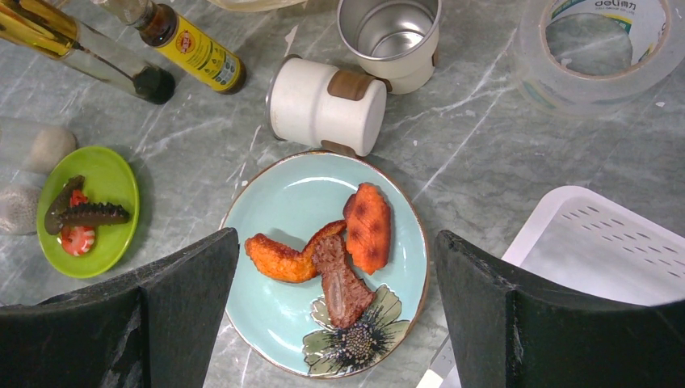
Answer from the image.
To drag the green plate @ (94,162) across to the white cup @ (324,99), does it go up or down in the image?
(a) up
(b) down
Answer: a
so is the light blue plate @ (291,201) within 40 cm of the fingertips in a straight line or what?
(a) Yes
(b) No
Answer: a
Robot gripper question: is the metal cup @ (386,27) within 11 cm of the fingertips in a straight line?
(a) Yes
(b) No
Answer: b
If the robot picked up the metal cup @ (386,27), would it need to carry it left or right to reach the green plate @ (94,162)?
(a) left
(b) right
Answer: a
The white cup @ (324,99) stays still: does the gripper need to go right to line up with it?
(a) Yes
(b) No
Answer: b
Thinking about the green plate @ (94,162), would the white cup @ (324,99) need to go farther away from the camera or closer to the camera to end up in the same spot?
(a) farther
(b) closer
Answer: a
